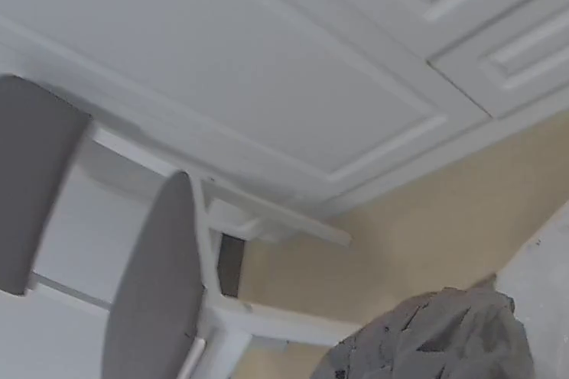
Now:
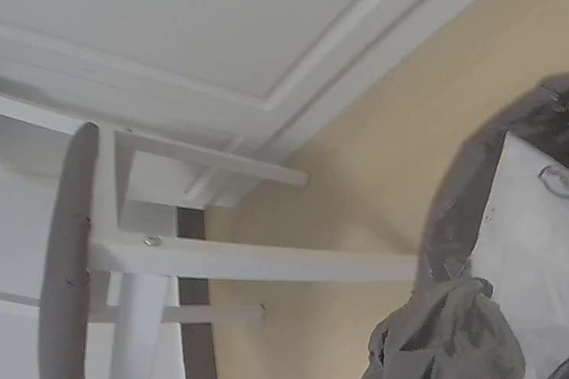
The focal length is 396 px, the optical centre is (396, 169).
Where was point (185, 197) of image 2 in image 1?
[235, 228]
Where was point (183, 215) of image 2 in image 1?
[226, 242]
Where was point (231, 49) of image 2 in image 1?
[313, 133]
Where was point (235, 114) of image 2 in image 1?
[301, 178]
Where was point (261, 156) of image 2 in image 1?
[312, 211]
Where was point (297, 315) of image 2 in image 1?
[316, 356]
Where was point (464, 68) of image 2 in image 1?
[503, 187]
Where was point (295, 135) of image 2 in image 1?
[346, 201]
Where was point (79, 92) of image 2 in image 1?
[170, 135]
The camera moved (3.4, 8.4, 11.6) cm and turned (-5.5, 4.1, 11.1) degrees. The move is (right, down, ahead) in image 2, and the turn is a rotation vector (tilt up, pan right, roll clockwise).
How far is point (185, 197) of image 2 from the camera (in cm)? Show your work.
Match in image 1: (235, 228)
Lens distortion: too large to triangulate
Depth ~ 90.0 cm
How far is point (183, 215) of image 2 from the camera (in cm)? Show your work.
Match in image 1: (226, 242)
Lens distortion: too large to triangulate
Depth ~ 110.3 cm
